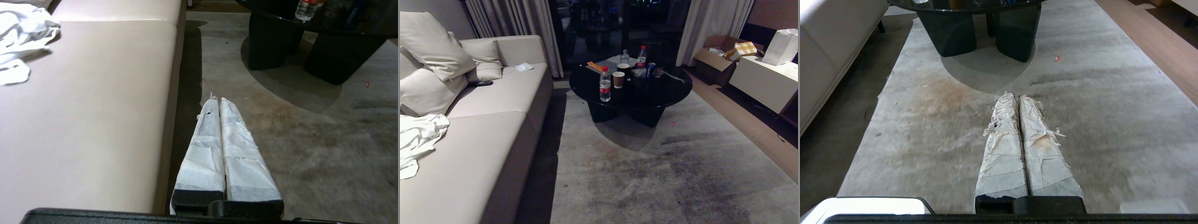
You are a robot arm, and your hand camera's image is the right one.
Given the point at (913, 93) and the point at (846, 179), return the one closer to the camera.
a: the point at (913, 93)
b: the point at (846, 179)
b
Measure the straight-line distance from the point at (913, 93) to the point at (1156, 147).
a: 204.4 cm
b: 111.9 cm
b
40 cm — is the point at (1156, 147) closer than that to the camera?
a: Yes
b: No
b
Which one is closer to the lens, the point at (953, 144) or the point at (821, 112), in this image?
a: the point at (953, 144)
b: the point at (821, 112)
a
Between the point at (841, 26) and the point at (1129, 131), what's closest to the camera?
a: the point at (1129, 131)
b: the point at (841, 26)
a
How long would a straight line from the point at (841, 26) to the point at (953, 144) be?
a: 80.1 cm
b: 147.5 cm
a
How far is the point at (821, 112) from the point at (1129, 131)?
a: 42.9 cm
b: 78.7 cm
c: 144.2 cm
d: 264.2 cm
c
